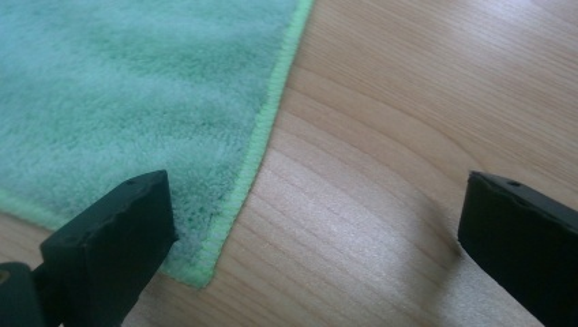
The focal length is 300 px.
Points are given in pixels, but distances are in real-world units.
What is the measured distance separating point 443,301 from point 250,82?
102 millimetres

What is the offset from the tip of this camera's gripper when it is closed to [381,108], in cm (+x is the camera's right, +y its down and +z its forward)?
(2.9, -2.9, 0.7)

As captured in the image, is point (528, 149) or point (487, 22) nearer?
point (528, 149)

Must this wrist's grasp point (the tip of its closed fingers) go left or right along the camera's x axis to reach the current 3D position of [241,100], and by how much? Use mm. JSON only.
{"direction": "left", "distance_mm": 26}

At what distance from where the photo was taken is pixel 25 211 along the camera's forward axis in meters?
0.089

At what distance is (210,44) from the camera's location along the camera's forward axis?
0.361ft

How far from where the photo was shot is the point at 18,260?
9.4 cm

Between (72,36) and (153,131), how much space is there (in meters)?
0.055

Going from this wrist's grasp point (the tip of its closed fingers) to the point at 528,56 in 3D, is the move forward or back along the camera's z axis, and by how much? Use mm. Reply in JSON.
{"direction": "forward", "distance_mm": 20}

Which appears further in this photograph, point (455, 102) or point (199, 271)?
point (455, 102)

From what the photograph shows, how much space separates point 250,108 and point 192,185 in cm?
3.8

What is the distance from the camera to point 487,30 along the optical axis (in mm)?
138

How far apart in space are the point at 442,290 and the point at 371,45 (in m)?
0.102

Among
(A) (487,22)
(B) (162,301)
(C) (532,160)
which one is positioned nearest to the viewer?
(B) (162,301)

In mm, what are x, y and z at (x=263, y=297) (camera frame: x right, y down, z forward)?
(-8, 42, 92)

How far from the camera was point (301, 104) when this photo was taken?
0.119 meters

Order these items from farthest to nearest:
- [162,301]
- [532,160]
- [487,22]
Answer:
[487,22]
[532,160]
[162,301]

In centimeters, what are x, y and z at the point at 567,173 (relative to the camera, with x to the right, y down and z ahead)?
(10.5, 0.4, 11.1)

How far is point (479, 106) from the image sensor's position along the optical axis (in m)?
0.121

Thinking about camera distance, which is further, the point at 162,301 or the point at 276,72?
the point at 276,72

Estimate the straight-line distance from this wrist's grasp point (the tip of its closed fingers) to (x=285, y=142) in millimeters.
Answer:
18

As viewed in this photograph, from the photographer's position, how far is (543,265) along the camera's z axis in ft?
0.206

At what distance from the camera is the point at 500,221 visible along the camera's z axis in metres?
0.071

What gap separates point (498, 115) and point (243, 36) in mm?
108

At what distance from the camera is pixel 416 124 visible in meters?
0.117

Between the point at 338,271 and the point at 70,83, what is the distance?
0.365ft

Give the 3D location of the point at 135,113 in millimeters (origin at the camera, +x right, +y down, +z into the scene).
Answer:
(-51, -16, 98)
